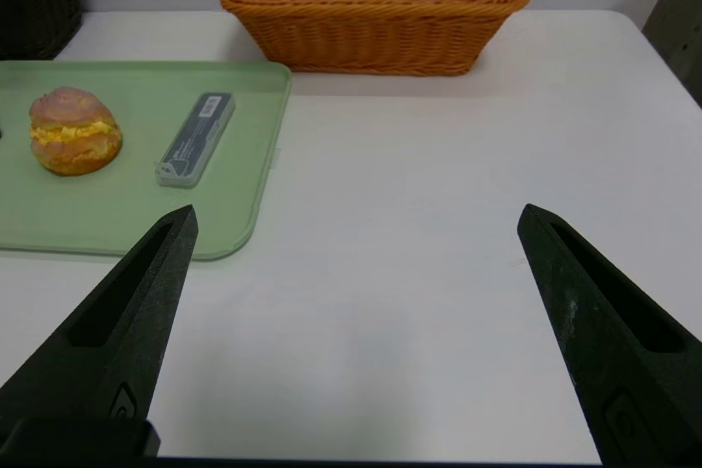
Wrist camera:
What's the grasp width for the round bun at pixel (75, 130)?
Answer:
2.9 in
